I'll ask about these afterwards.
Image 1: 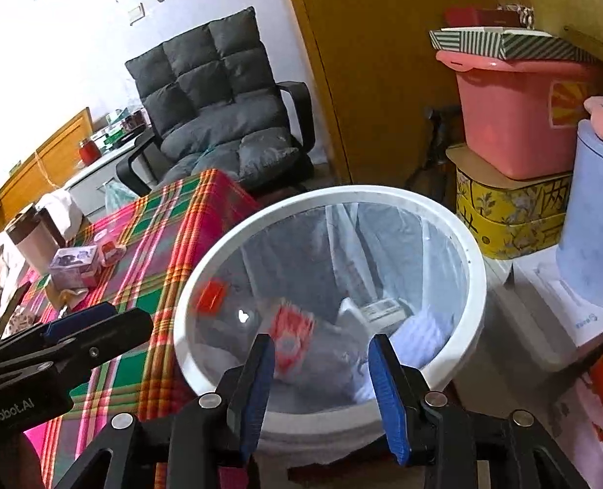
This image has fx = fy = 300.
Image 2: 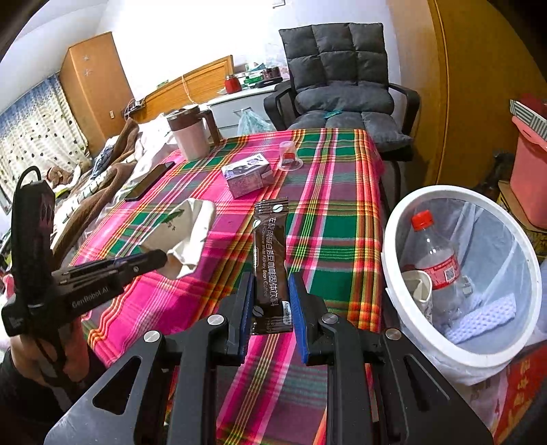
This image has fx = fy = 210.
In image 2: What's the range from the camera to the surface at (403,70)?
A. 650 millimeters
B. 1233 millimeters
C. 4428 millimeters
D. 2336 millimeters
A. 650 millimeters
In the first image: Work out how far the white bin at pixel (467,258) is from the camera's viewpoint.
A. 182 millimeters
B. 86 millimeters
A. 182 millimeters
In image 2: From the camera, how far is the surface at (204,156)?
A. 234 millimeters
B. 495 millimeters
B. 495 millimeters
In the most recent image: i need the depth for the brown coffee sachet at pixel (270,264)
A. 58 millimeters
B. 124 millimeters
B. 124 millimeters
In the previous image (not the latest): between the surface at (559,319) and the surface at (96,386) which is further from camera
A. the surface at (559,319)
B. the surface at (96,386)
A. the surface at (559,319)
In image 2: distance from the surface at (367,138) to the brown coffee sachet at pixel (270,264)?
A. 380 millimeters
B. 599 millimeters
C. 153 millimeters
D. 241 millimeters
A. 380 millimeters
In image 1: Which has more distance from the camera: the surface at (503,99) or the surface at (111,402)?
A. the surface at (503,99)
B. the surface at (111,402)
A. the surface at (503,99)
